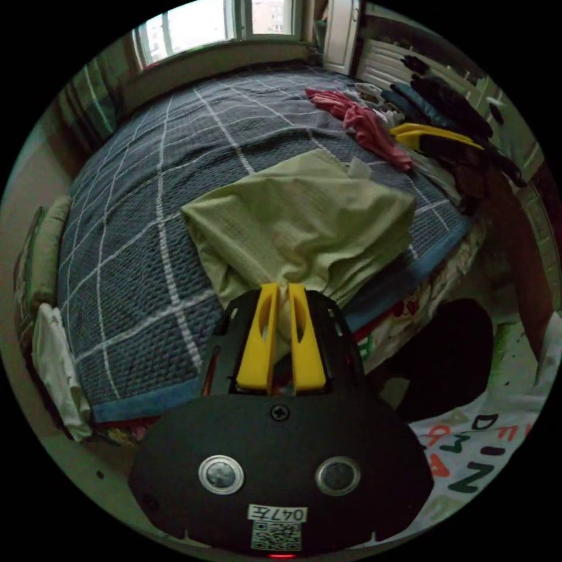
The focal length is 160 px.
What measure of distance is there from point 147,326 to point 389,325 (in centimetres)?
37.4

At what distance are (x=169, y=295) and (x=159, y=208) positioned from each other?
195 mm

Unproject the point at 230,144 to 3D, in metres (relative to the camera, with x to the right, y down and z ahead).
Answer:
(-0.130, -0.351, 0.325)

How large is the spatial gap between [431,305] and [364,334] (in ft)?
0.617

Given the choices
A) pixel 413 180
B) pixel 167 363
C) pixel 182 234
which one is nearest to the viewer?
pixel 167 363

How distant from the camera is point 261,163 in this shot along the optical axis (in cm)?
30.6

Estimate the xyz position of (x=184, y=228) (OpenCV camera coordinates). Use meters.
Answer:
(-0.170, -0.092, 0.251)

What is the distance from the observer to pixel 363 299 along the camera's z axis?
0.723ft

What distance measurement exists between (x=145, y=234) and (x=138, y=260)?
5.3cm

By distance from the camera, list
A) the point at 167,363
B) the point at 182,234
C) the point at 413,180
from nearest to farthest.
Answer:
1. the point at 167,363
2. the point at 182,234
3. the point at 413,180

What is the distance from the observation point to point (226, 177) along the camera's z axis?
29.0 cm

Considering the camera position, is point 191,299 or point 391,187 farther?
point 391,187

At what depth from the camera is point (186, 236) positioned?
0.804 feet

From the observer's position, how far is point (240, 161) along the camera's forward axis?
308 mm

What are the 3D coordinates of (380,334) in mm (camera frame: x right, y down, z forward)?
(152, 80, 214)

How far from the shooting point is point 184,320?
0.662ft

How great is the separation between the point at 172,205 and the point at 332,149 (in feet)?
1.341

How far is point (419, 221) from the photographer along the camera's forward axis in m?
0.279

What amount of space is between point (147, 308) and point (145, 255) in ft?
0.316

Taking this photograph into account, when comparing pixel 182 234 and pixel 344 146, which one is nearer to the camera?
pixel 182 234

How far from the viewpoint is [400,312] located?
0.745 feet

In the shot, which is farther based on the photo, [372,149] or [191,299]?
[372,149]

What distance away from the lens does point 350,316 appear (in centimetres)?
21.1
